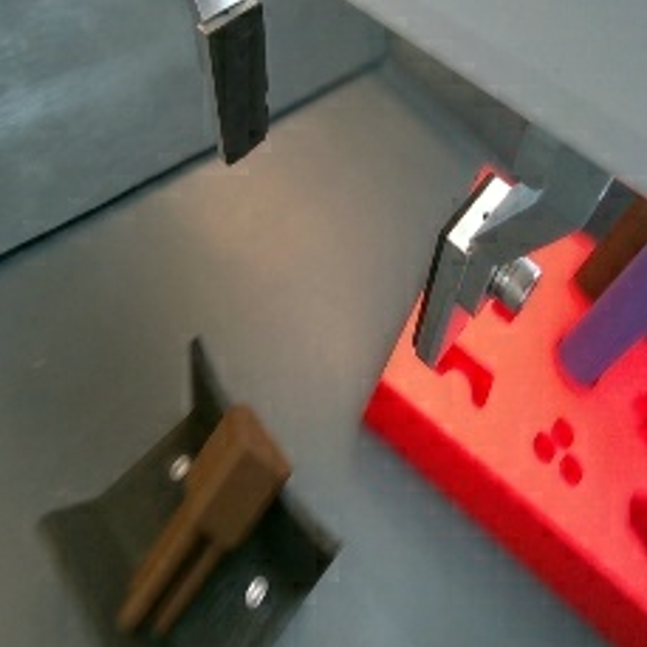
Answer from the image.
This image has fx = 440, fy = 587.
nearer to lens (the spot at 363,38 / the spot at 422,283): the spot at 422,283
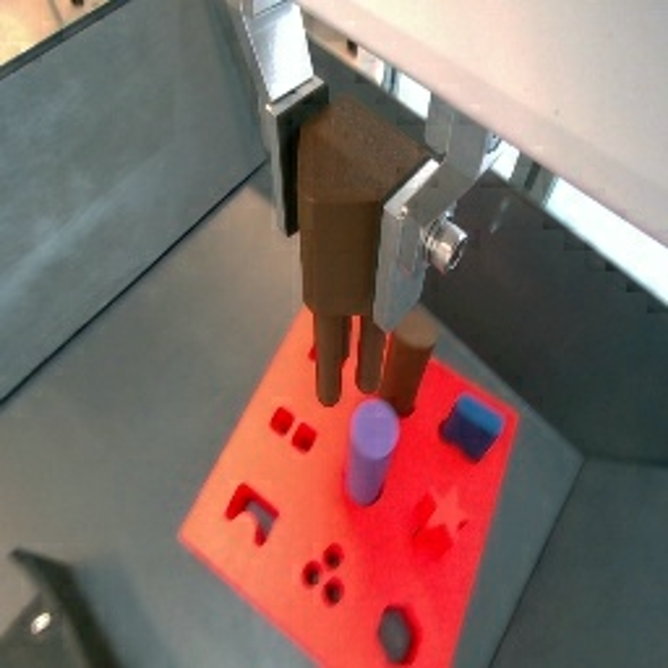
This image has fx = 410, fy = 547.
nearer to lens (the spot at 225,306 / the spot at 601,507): the spot at 601,507
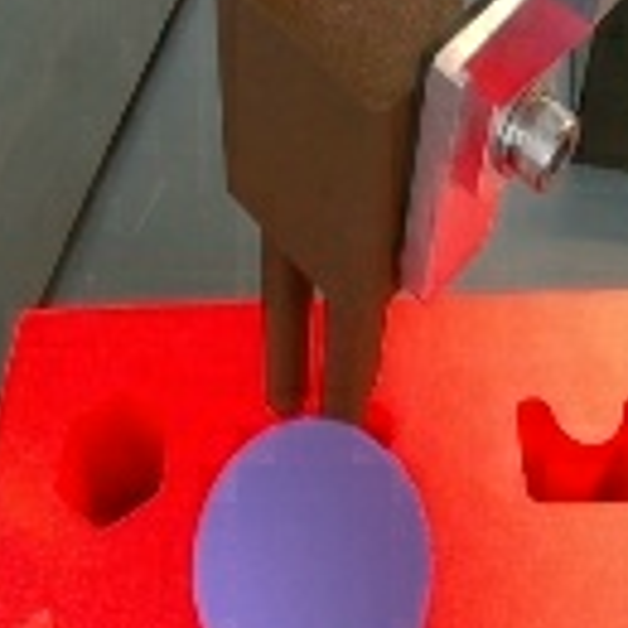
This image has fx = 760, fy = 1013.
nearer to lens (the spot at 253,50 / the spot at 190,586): the spot at 253,50
